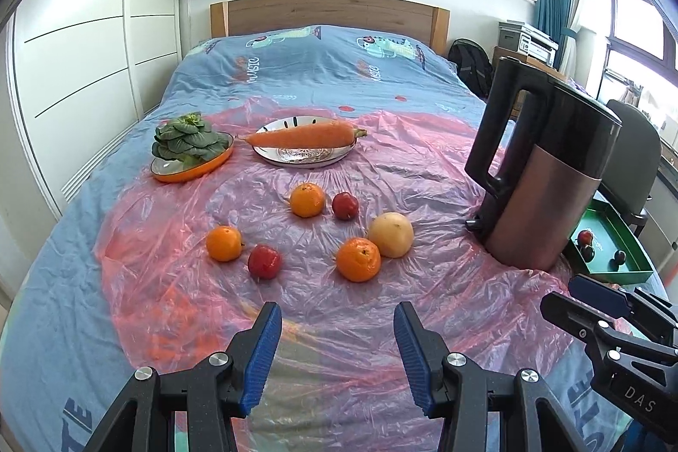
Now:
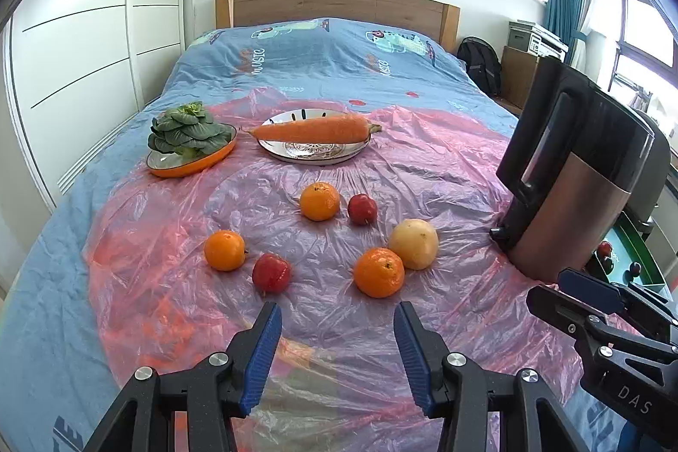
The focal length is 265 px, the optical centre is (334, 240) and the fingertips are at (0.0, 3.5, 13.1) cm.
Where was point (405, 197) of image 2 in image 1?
[385, 194]
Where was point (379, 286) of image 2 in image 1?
[357, 270]
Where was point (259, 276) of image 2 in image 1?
[253, 263]
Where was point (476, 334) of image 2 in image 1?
[447, 313]
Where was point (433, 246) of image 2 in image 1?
[408, 236]
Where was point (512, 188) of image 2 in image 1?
[481, 181]
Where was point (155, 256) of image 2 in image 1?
[162, 250]
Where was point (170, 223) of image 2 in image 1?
[175, 221]
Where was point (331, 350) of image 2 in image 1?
[315, 325]
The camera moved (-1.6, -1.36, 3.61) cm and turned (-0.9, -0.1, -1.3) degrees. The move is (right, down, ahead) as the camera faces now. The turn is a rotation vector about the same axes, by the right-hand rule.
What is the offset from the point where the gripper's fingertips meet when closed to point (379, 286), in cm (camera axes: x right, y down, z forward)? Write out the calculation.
In image 1: (357, 270)
Lens distortion: small
Corrected for the turn = (357, 270) rotated by (0.9, 0.1, 1.3) degrees = (357, 266)
Shift in x = 357 - 379 = -22 px
Pixels from centre = 357 - 334 = 23 px
Depth = (focal length * move right - pixels from centre * move ahead) / shift = (265 * (-1.6) - 23 * 3.61) / (-22) = (-424 - 83.03) / (-22) = -507.03 / (-22) = 23.0 cm
Right of the camera = (x - centre x) * depth / focal length = (379 - 334) * 23.0 / 265 = 3.9 cm
Down from the camera = (y - centre y) * depth / focal length = (286 - 240) * 23.0 / 265 = 4.0 cm
Offset = (right, down, depth) - fingertips = (3.9, 4.0, 23.0) - (0.0, 3.5, 13.1) = (3.9, 0.5, 9.9) cm
Would closing now pinch that exact spot? no
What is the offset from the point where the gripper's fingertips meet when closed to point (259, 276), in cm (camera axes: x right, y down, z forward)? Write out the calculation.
In image 1: (253, 263)
Lens distortion: small
Corrected for the turn = (253, 263) rotated by (0.9, 0.1, 1.3) degrees = (253, 257)
Shift in y = 257 - 276 = -19 px
Pixels from centre = 257 - 240 = 17 px
Depth = (focal length * move down - pixels from centre * move ahead) / shift = (265 * (-1.36) - 17 * 3.61) / (-19) = (-360.4 - 61.37) / (-19) = -421.77 / (-19) = 22.2 cm
Right of the camera: about -6.6 cm
Down from the camera: about 3.1 cm
Offset = (right, down, depth) - fingertips = (-6.6, 3.1, 22.2) - (0.0, 3.5, 13.1) = (-6.6, -0.4, 9.1) cm
Would closing now pinch that exact spot? no
